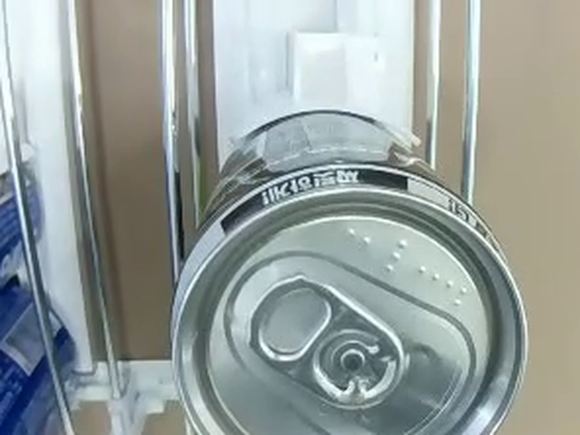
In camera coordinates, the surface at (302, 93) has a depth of 23.2 centimetres.
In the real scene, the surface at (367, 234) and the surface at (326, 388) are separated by 2.4 centimetres, point to point.
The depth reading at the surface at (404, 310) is 10.2 centimetres.
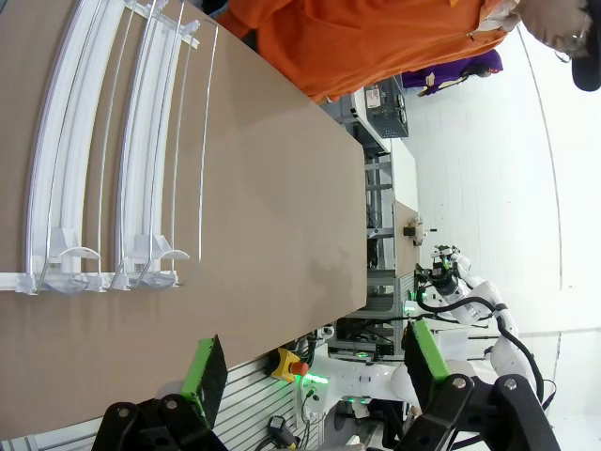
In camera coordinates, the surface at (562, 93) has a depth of 326.3 centimetres.
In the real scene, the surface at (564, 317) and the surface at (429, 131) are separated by 304.8 centimetres, point to point.
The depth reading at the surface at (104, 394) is 32.3 centimetres.
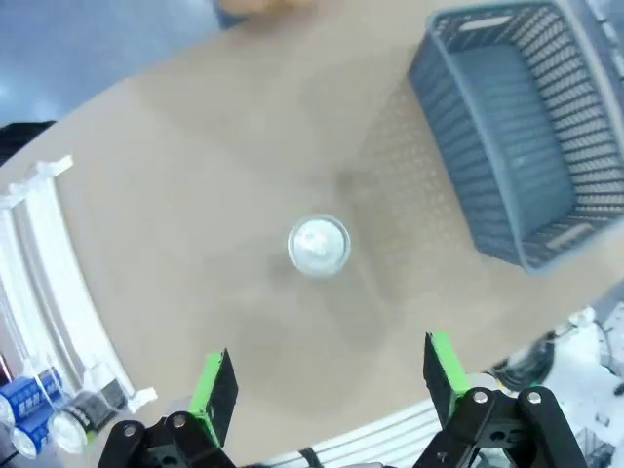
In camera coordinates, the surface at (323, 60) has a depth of 42.3 centimetres.
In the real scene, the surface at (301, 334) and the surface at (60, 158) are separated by 43.3 centimetres, point to point.
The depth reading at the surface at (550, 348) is 56.8 centimetres.
